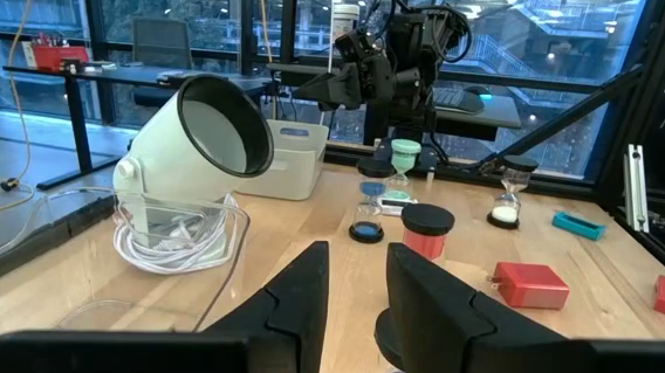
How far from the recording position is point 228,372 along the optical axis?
35 mm

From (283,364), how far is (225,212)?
1.320ft

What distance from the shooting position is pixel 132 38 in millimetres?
3255

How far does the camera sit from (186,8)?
339.0 centimetres

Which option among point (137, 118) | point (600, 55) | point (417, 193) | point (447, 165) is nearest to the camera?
point (417, 193)

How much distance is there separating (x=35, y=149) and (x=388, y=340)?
4.15 meters

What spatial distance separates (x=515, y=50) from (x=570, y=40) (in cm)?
36.9

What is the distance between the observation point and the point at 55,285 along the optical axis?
348mm

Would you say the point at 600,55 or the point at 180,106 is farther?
the point at 600,55

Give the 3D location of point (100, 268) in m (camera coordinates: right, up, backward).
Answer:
(-0.240, -0.085, -0.380)

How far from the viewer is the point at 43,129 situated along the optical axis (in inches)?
138.45

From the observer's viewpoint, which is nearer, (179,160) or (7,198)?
(179,160)

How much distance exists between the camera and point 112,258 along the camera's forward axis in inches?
15.60

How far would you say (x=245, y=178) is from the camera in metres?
0.34

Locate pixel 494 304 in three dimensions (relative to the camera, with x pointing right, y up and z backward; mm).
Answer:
(29, -21, -69)

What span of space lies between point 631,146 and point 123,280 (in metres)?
0.78

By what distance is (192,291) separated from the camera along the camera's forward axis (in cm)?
36.2

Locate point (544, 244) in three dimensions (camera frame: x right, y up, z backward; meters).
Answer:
(0.290, -0.080, -0.523)

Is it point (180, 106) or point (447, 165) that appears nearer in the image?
point (180, 106)

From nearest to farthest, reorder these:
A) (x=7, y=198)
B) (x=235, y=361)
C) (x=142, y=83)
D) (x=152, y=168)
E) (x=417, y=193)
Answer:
(x=235, y=361) < (x=152, y=168) < (x=417, y=193) < (x=142, y=83) < (x=7, y=198)

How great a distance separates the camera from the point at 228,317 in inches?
2.47

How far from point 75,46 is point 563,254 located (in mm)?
2908

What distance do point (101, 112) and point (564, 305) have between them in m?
4.17
